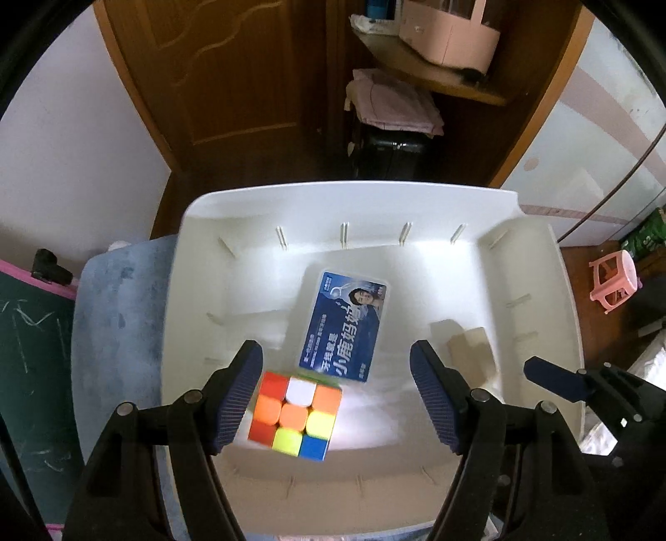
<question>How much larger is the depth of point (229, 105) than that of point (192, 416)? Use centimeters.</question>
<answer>75.5 cm.</answer>
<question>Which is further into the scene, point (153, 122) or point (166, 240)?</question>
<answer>Point (153, 122).</answer>
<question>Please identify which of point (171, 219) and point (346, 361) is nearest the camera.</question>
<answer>Point (346, 361).</answer>
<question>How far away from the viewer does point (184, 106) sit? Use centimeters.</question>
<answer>75.5 cm.</answer>
